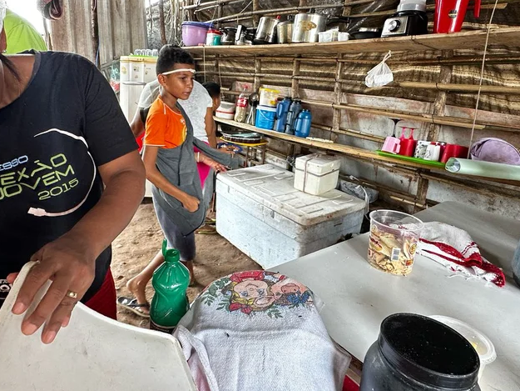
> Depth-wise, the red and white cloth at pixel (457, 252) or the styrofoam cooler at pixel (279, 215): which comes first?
The red and white cloth.
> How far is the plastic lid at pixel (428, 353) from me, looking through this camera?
0.58 meters.
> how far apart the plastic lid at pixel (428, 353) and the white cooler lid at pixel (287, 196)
1.33 meters.
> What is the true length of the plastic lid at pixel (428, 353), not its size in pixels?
0.17 meters.
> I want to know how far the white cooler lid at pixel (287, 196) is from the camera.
1.90 meters.
